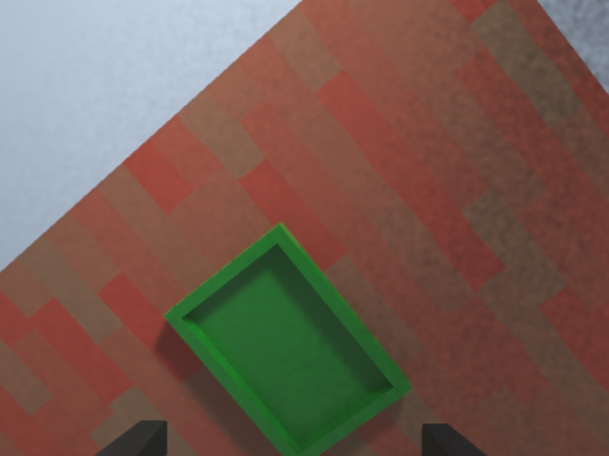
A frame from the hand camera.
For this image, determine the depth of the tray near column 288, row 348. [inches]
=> 10 in
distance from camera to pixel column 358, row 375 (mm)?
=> 264 mm
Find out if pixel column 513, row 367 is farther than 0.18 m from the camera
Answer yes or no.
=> yes
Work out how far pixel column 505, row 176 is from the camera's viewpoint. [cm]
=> 25 cm
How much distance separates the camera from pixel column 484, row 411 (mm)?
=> 268 mm
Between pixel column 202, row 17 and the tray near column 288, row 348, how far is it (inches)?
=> 7 in
